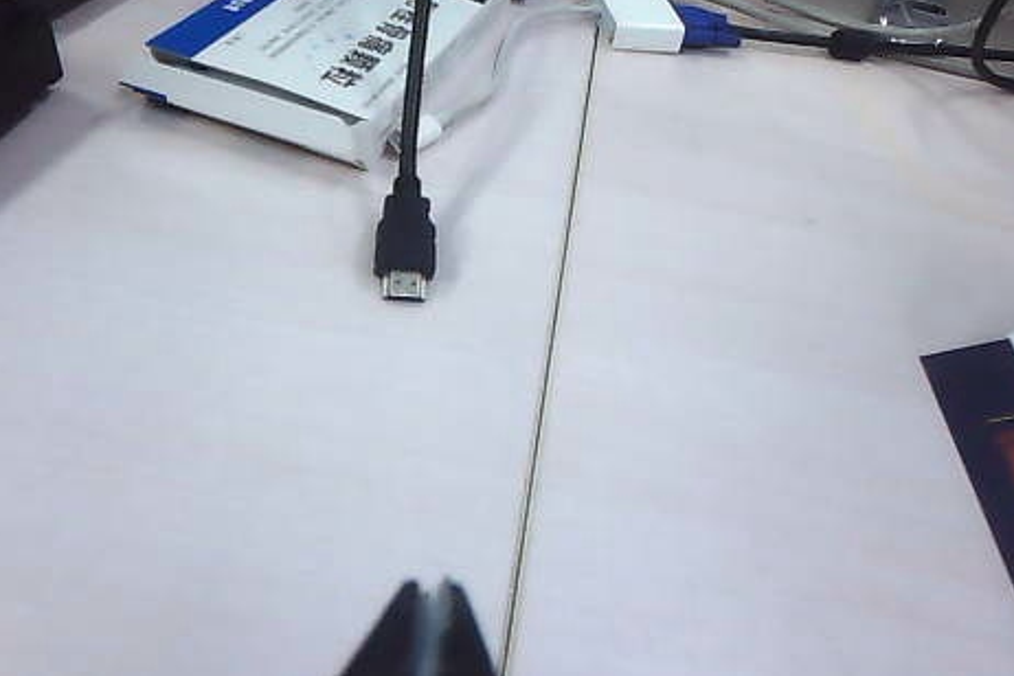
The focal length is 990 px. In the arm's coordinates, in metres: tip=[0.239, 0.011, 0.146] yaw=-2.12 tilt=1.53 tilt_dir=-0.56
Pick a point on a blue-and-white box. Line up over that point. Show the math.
Blue-and-white box: pixel (323, 40)
Spot straight below the gripper: below the image
Gap right in the image ≈ -0.067 m
Gap up in the image ≈ 0.342 m
Image right, in the arm's axes = (cos(yaw), sin(yaw)) = (cos(-2.12), sin(-2.12)) = (-0.522, -0.853)
Image up, in the arm's axes = (-sin(yaw), cos(yaw)) = (0.853, -0.522)
Move = gap right × image right + gap up × image up = -0.067 × (-0.522, -0.853) + 0.342 × (0.853, -0.522) = (0.327, -0.121) m
New position = tip + move = (0.239, 0.011) + (0.327, -0.121) = (0.566, -0.110) m
Length of the move = √(0.327² + (-0.121)²) = 0.349 m
Lined up before moving (within 0.02 m)? 0.349 ≥ 0.02, so no
